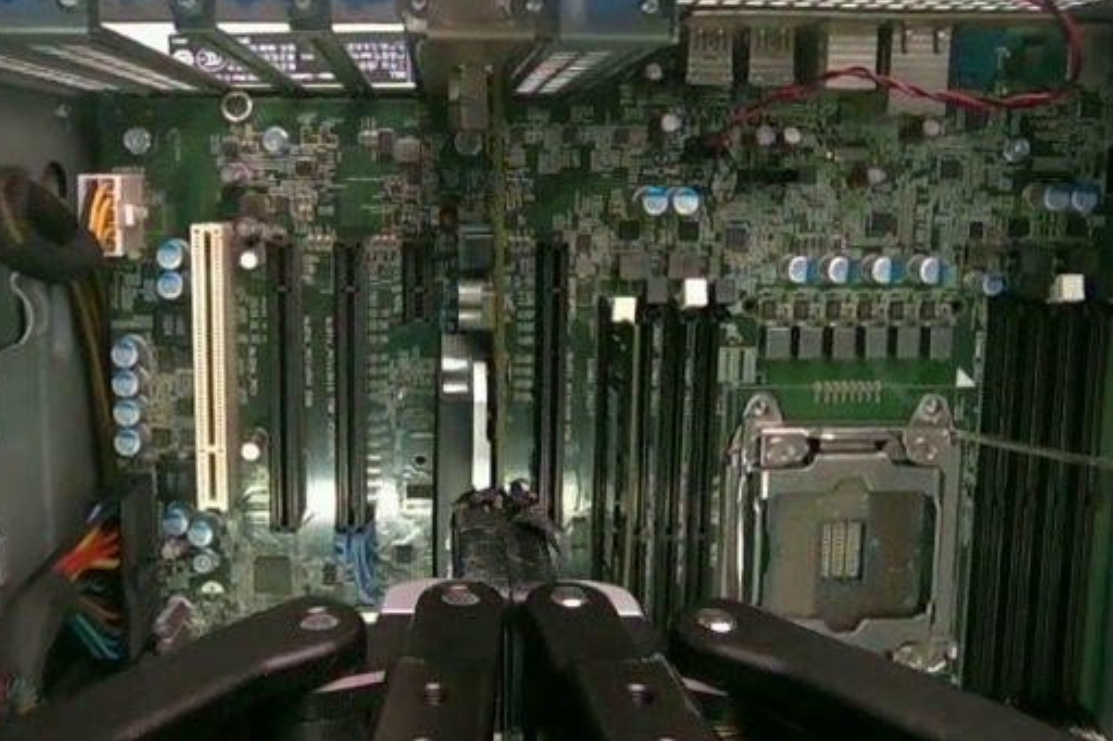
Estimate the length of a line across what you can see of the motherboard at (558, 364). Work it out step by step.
Actual size ≈ 30.8 cm
Edge pixels: (118, 369), (1105, 359)
Size in pixels = √((1105 − 118)² + (369 − 359)²) = 987 px
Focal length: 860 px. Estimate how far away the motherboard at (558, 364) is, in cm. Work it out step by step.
Depth = focal length × actual size / size in pixels = 860 × 30.8 / 987 = 26.8 cm
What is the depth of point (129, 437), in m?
0.258
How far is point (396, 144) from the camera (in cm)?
26.0
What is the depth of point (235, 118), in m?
0.257
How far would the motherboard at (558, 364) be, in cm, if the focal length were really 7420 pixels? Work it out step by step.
Depth = focal length × actual size / size in pixels = 7420 × 30.8 / 987 = 231.5 cm
